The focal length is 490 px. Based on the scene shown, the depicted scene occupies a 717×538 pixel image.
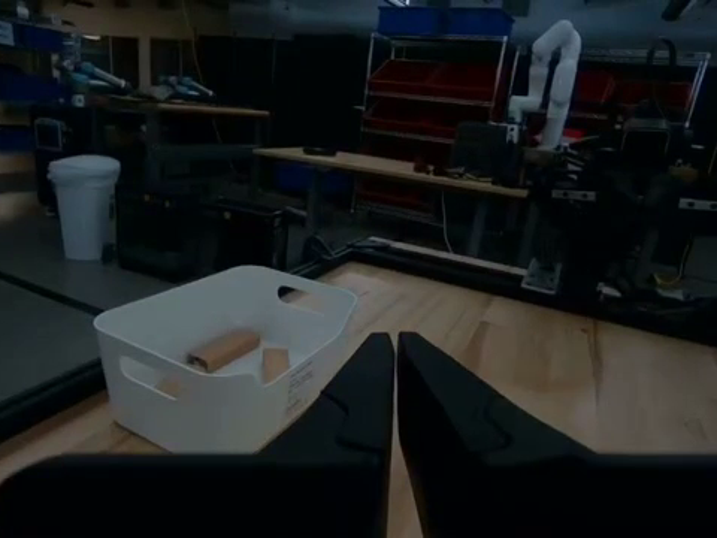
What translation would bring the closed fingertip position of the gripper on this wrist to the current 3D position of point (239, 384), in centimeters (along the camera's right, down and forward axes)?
(-8.5, 5.5, 20.1)

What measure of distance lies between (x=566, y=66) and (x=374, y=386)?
2.561 m

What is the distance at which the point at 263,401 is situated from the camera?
0.342 meters

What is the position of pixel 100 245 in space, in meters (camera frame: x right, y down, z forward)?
(-1.679, -0.150, 3.113)

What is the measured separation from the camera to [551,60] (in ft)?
7.806

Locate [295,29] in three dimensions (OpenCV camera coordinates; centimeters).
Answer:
(-48.1, -181.3, 365.3)

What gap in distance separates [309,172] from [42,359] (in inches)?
76.49

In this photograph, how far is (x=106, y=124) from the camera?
11.397 feet

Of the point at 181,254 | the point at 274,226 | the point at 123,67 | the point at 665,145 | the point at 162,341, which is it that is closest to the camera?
the point at 162,341

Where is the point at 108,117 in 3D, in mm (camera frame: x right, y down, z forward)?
(-1817, -1100, 3473)

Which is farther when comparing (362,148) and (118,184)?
(362,148)

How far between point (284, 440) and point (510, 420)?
3.1cm

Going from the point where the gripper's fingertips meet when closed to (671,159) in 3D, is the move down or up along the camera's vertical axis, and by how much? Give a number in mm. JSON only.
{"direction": "up", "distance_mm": 139}

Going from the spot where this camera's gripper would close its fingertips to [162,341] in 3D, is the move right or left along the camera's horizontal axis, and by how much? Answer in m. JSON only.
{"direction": "left", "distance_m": 0.180}

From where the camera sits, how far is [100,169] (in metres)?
2.924

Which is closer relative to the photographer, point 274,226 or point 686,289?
point 686,289

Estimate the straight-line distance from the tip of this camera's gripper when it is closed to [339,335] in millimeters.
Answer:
326

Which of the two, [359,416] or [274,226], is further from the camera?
[274,226]

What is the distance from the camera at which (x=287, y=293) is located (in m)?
0.514

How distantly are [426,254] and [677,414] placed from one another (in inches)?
18.64

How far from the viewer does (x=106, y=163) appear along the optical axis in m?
2.986

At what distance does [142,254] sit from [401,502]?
3011 mm

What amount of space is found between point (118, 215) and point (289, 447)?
3373mm

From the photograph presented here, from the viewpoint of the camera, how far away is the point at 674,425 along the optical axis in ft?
1.483

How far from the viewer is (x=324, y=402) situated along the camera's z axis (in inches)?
2.82

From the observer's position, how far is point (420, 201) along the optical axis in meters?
3.175

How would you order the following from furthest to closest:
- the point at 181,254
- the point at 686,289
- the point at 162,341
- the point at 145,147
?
the point at 145,147 → the point at 181,254 → the point at 686,289 → the point at 162,341
